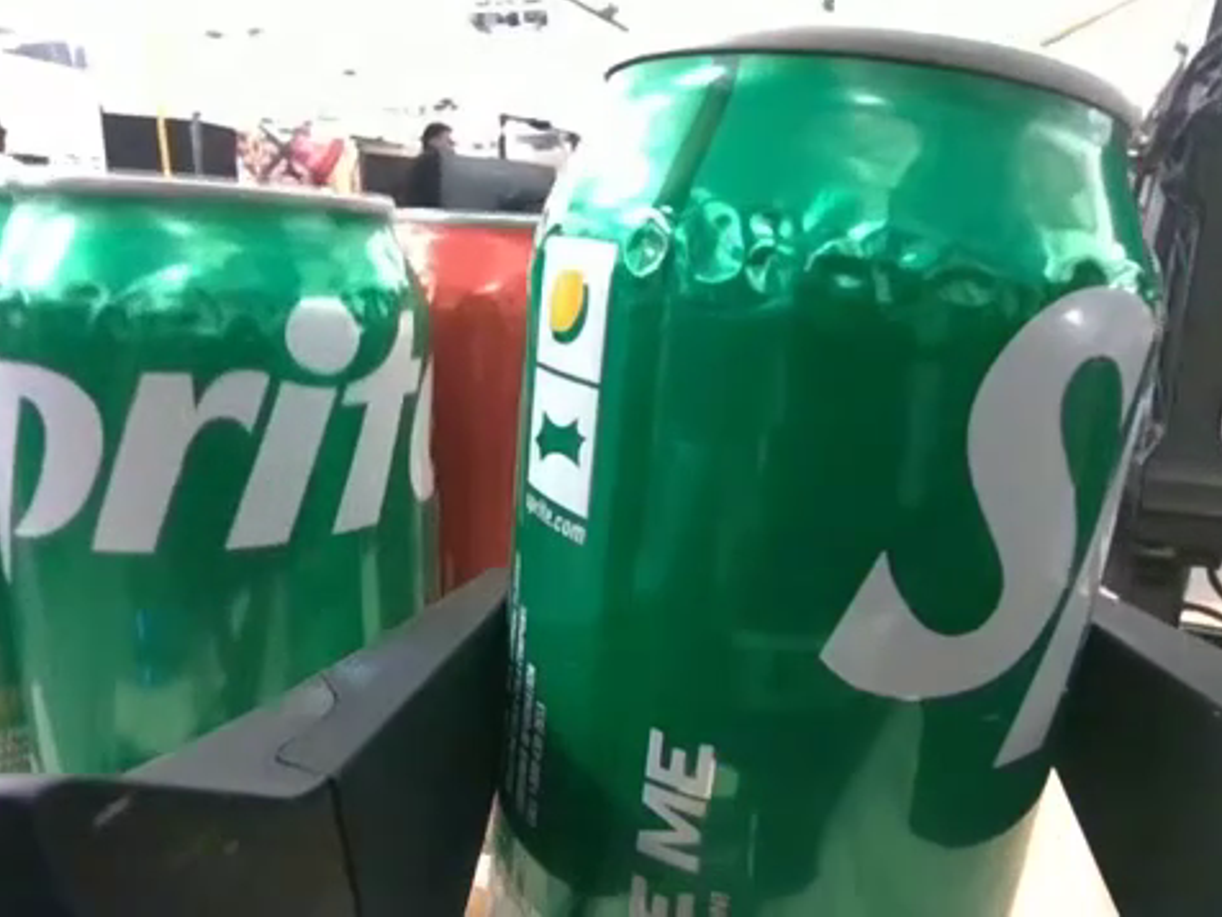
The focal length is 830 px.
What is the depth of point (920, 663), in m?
0.072
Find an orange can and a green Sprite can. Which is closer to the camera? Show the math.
Orange can: pixel (465, 247), depth ≈ 17.3 cm
Green Sprite can: pixel (848, 288), depth ≈ 6.3 cm
Depths: 6.3 < 17.3
Answer: green Sprite can
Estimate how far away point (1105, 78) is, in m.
0.069
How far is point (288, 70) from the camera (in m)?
4.836
